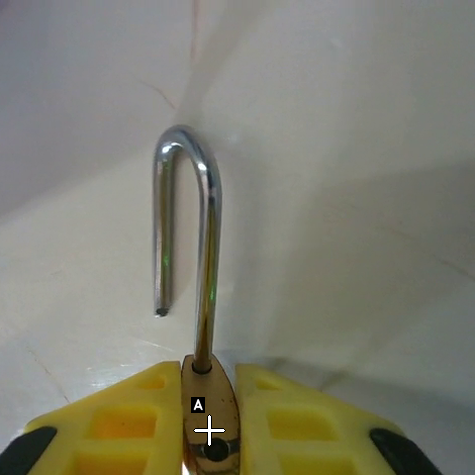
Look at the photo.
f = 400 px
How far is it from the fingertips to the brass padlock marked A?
Looks like 16 mm.
